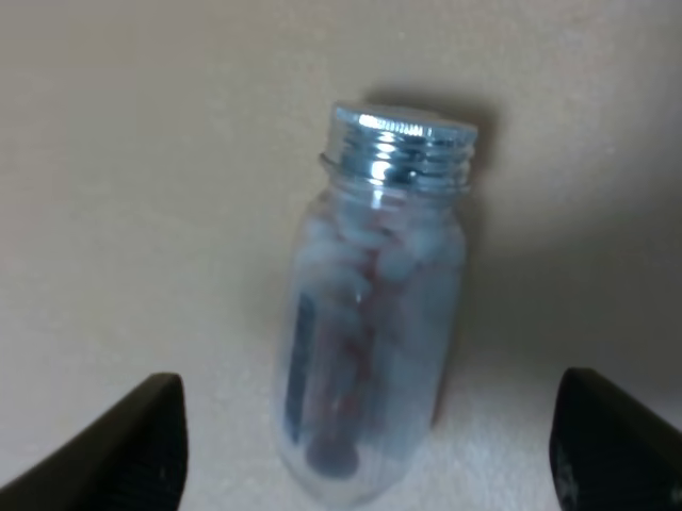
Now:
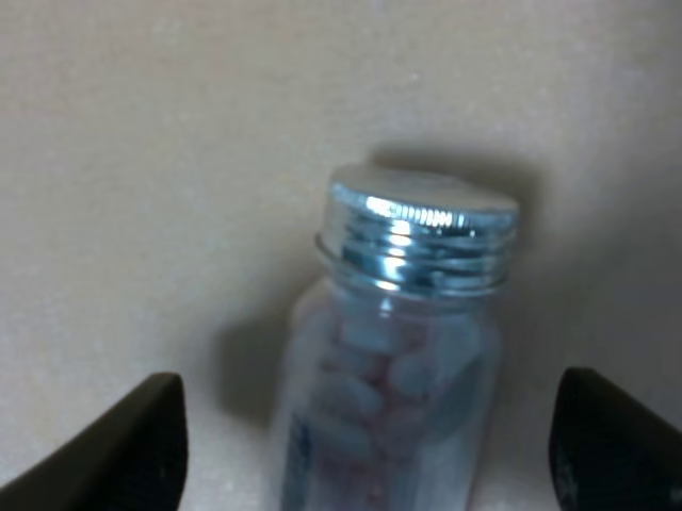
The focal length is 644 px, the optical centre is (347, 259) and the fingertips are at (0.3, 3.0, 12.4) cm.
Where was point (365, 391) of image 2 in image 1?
[358, 273]
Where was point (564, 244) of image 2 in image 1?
[519, 168]
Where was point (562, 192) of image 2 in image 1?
[516, 127]
